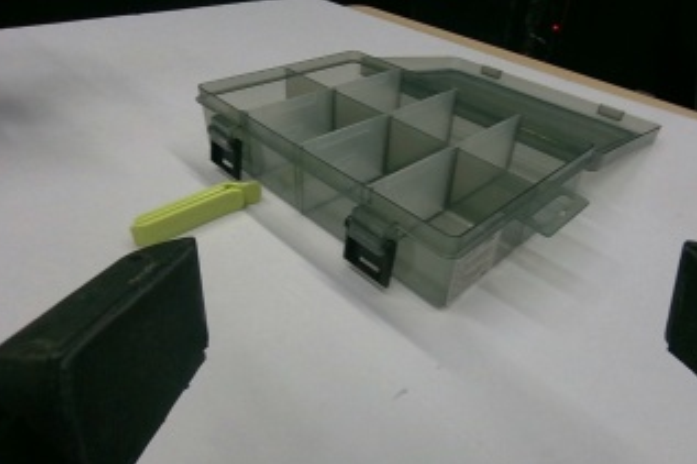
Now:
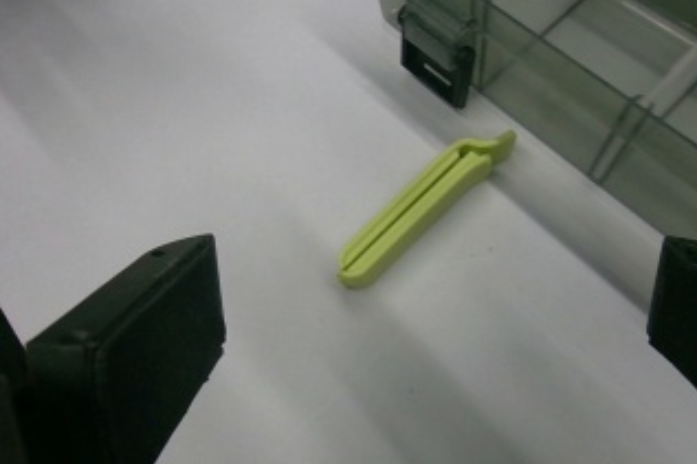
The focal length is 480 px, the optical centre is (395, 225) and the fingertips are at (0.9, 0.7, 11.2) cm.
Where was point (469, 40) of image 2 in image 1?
[238, 135]
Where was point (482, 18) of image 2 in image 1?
[245, 124]
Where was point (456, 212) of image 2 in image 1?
[218, 221]
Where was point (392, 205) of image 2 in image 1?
[173, 203]
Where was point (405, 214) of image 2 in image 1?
[180, 208]
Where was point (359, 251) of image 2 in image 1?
[147, 218]
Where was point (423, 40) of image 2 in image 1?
[217, 138]
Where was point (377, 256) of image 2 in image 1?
[158, 219]
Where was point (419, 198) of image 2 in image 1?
[191, 203]
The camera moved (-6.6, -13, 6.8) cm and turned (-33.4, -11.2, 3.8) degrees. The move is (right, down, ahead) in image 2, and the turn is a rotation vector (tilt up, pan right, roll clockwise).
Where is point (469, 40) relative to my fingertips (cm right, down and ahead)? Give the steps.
In image 1: (238, 135)
Lens distortion: small
Without the rotation = (238, 135) rotated by (33.4, 11.2, -3.8) degrees = (286, -209)
Shift in y = -209 - 40 = -249 px
Pixels from centre = -209 - 225 = -434 px
Depth = (focal length × move down - pixels from centre × move ahead) / shift = (480 × (-13) - (-434) × 6.8) / (-249) = (-6240 - (-2951.2)) / (-249) = -3288.8 / (-249) = 13.2 cm
Right of the camera = (x - centre x) × depth / focal length = (469 - 395) × 13.2 / 480 = 2.0 cm
Down from the camera = (y - centre y) × depth / focal length = (40 - 225) × 13.2 / 480 = -5.1 cm
Offset = (right, down, depth) - fingertips = (2.0, -5.1, 13.2) - (0.9, 0.7, 11.2) = (1.1, -5.8, 2.0) cm
Is that point where the fingertips would close? no
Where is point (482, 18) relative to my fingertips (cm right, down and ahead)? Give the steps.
In image 1: (245, 124)
Lens distortion: small
Without the rotation = (245, 124) rotated by (33.4, 11.2, -3.8) degrees = (291, -230)
Shift in y = -230 - 18 = -248 px
Pixels from centre = -230 - 225 = -455 px
Depth = (focal length × move down - pixels from centre × move ahead) / shift = (480 × (-13) - (-455) × 6.8) / (-248) = (-6240 - (-3094)) / (-248) = -3146 / (-248) = 12.7 cm
Right of the camera = (x - centre x) × depth / focal length = (482 - 395) × 12.7 / 480 = 2.3 cm
Down from the camera = (y - centre y) × depth / focal length = (18 - 225) × 12.7 / 480 = -5.5 cm
Offset = (right, down, depth) - fingertips = (2.3, -5.5, 12.7) - (0.9, 0.7, 11.2) = (1.4, -6.2, 1.5) cm
Is that point where the fingertips would close? no
